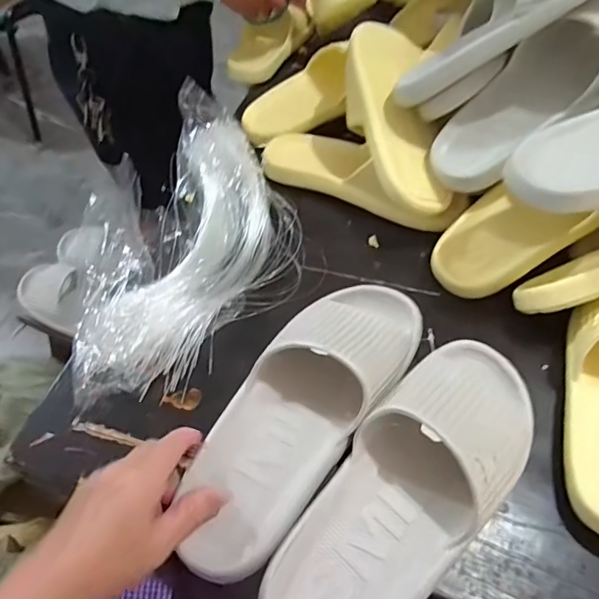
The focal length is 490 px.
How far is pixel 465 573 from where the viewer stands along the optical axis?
0.35 meters

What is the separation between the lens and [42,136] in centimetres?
253.7

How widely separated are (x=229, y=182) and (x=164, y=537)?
0.38 m

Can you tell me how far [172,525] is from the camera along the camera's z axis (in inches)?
12.58

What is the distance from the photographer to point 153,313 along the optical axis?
435 millimetres

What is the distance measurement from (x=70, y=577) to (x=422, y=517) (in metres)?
0.23

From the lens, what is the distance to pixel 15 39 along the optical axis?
6.964ft

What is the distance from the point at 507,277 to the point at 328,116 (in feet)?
1.06

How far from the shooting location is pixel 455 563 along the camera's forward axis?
348 mm

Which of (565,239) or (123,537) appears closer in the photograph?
(123,537)

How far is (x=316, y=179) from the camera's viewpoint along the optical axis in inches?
23.06

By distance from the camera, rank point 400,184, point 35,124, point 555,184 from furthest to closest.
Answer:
1. point 35,124
2. point 400,184
3. point 555,184

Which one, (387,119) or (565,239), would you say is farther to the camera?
(387,119)

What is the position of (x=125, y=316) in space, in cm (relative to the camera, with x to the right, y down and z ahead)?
(-15.1, 1.5, 42.0)

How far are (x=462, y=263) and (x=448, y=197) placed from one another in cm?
7.5

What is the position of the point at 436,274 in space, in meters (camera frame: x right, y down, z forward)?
(0.143, -0.026, 0.509)

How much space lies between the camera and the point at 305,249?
1.769 feet

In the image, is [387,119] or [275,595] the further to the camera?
[387,119]

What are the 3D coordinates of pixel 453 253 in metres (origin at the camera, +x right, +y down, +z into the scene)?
(0.160, -0.048, 0.507)

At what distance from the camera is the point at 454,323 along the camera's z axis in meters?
0.49

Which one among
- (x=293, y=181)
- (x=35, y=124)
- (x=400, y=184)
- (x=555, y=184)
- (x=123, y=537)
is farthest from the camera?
(x=35, y=124)

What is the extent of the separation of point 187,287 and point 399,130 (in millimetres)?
287

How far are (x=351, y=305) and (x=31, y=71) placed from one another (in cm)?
248.9
